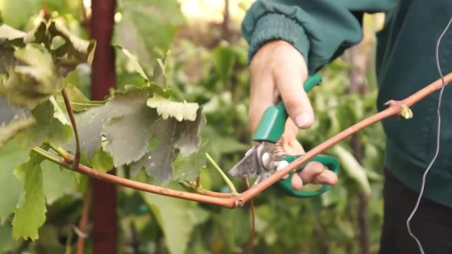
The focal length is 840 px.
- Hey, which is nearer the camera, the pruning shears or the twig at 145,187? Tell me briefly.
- Looks like the twig.
